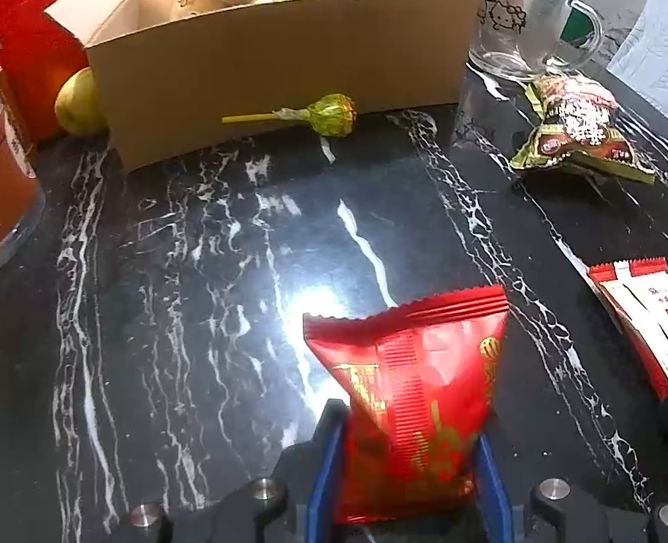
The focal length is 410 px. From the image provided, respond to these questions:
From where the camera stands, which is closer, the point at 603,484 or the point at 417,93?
the point at 603,484

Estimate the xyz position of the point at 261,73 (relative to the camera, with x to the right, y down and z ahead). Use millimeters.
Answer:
(-44, -110, 208)

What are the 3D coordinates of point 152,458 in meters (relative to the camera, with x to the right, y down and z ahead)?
(-0.069, 0.065, 0.127)

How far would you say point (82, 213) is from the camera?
0.212 metres

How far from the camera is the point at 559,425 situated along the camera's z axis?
126 mm

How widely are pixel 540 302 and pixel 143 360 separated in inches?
6.73

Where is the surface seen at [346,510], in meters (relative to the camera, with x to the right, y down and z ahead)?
(0.001, 0.071, 0.108)

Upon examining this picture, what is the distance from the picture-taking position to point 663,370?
0.119 m

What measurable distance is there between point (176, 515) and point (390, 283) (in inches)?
4.91

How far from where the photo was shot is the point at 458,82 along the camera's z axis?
0.836ft

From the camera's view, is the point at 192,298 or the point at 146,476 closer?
the point at 146,476

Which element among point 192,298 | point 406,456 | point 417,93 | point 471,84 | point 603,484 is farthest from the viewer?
point 471,84

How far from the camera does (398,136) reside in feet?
0.786

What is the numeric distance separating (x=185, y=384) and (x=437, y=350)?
100 millimetres

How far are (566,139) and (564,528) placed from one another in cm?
20.1

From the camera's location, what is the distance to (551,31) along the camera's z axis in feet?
0.841

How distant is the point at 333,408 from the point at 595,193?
207 mm

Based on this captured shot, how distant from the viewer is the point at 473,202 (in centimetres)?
20.1

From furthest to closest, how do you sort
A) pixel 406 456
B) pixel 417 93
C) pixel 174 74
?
pixel 417 93 → pixel 174 74 → pixel 406 456

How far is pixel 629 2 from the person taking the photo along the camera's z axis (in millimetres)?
1380

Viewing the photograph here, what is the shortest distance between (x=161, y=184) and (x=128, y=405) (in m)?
0.130

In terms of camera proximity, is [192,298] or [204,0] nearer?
[192,298]

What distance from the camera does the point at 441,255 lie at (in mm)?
179
